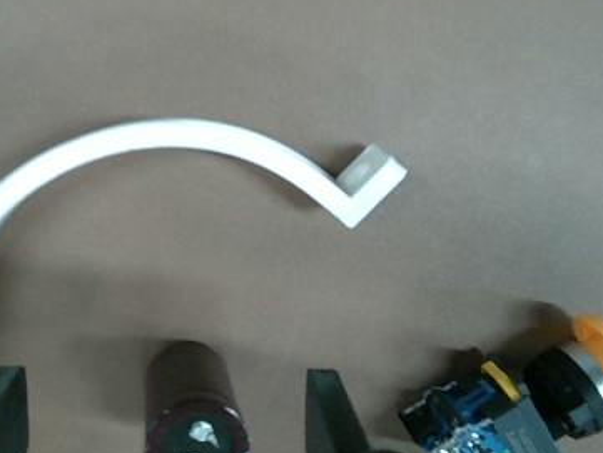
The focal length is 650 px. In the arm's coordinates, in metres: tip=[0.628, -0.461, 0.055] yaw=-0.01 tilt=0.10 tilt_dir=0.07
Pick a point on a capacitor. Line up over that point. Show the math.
Capacitor: at (196, 420)
Going straight down, the gripper lands at: (162, 387)
Gap right in the image ≈ 0.008 m
Gap up in the image ≈ -0.005 m
Image right, in the arm's axes = (cos(yaw), sin(yaw)) = (cos(-0.01), sin(-0.01)) = (1.000, -0.010)
Image up, in the arm's axes = (-sin(yaw), cos(yaw)) = (0.010, 1.000)
Move = gap right * image right + gap up * image up = 0.008 * (1.000, -0.010) + (-0.005) * (0.010, 1.000) = (0.008, -0.005) m
Goal = tip + move = (0.628, -0.461) + (0.008, -0.005) = (0.636, -0.466) m
Length of the move = sqrt(0.008^2 + (-0.005)^2) = 0.009 m
Lined up before the move (within 0.02 m)? 0.009 < 0.02, so yes
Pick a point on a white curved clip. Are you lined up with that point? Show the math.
White curved clip: at (91, 159)
Going straight down, the gripper lands at: (162, 387)
Gap right in the image ≈ -0.020 m
Gap up in the image ≈ 0.065 m
Image right, in the arm's axes = (cos(yaw), sin(yaw)) = (cos(-0.01), sin(-0.01)) = (1.000, -0.010)
Image up, in the arm's axes = (-sin(yaw), cos(yaw)) = (0.010, 1.000)
Move = gap right * image right + gap up * image up = -0.020 * (1.000, -0.010) + 0.065 * (0.010, 1.000) = (-0.019, 0.065) m
Goal = tip + move = (0.628, -0.461) + (-0.019, 0.065) = (0.609, -0.396) m
Length of the move = sqrt((-0.019)^2 + 0.065^2) = 0.068 m
Lined up (within 0.02 m)? 0.068 >= 0.02, so no
